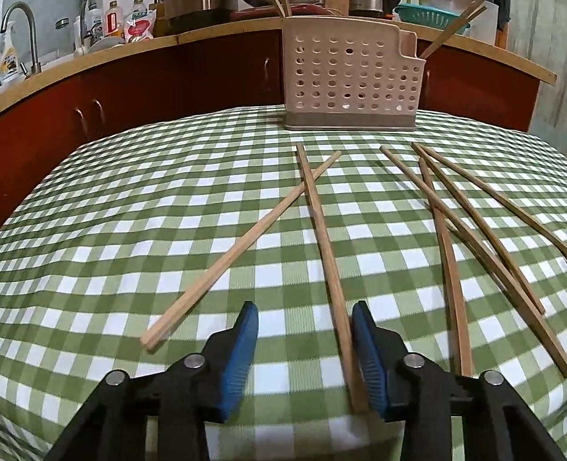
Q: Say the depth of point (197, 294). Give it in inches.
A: Its depth is about 5.3 in.
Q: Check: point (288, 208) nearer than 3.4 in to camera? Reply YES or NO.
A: NO
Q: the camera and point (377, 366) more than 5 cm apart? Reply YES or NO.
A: YES
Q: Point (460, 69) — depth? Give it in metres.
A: Around 0.496 m.
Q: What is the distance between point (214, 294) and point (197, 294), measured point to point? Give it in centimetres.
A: roughly 1.0 cm
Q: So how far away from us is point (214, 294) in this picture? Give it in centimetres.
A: It's 14.0 cm away.
